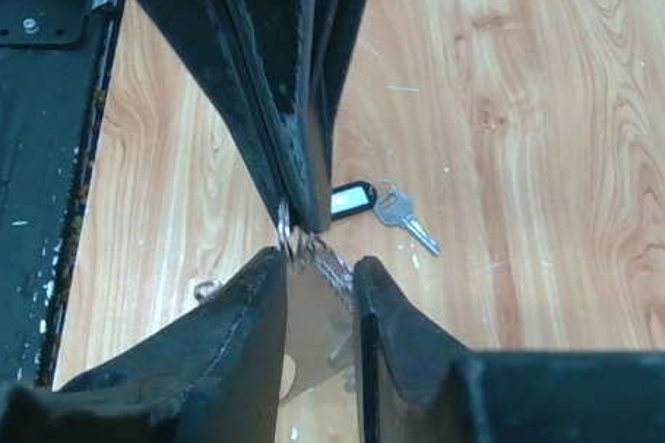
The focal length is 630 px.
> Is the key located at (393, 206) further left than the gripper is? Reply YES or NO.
NO.
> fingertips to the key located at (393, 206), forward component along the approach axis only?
Approximately 17.3 centimetres.
